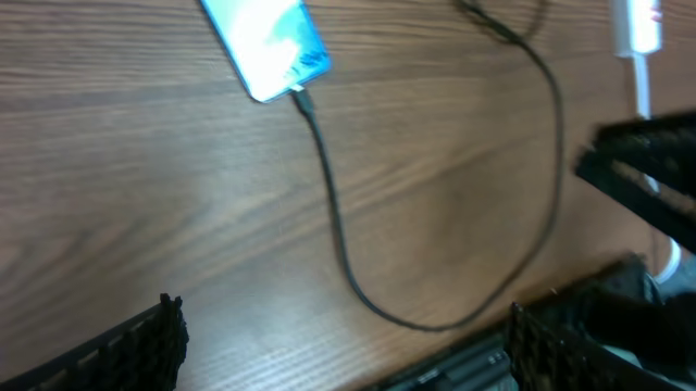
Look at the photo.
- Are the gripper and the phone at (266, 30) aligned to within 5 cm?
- no
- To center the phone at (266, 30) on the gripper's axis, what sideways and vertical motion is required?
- 6.5 cm left; 6.8 cm up
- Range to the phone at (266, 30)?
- 27.9 cm
